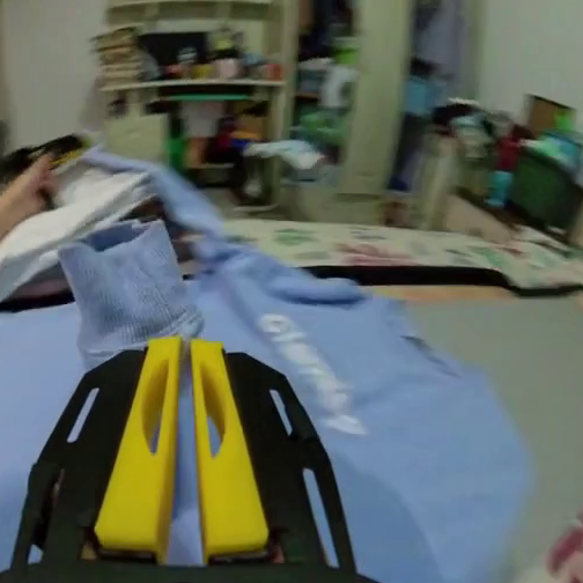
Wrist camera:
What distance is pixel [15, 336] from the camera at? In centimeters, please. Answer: 55 centimeters
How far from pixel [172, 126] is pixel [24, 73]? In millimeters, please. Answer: 2003 millimeters
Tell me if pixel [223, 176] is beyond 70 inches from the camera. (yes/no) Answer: yes
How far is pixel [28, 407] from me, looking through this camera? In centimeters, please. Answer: 42 centimeters
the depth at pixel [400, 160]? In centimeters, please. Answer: 393 centimeters
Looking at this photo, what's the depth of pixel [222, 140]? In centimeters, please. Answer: 354 centimeters
